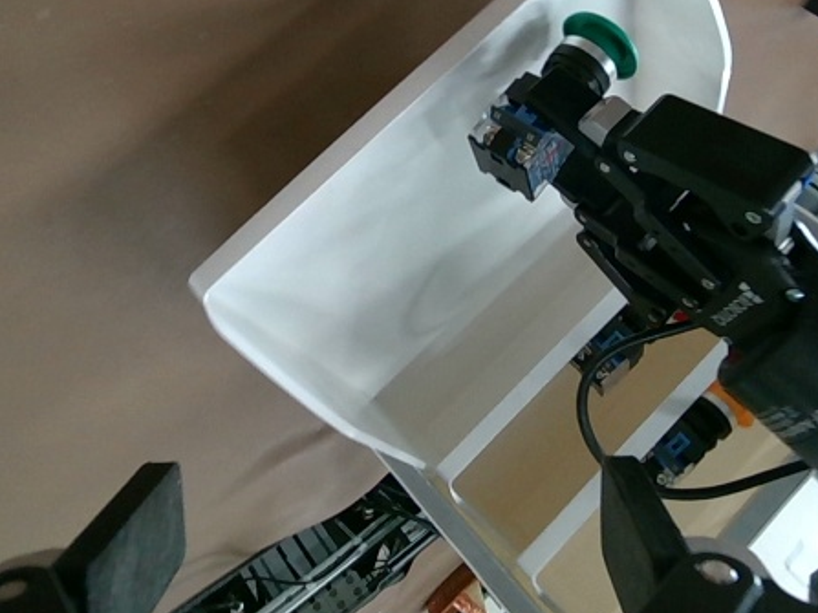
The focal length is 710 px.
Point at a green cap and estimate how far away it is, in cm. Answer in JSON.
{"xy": [584, 24], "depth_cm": 30.2}
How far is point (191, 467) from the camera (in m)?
0.53
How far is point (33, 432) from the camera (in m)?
0.38
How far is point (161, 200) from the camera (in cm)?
34.1
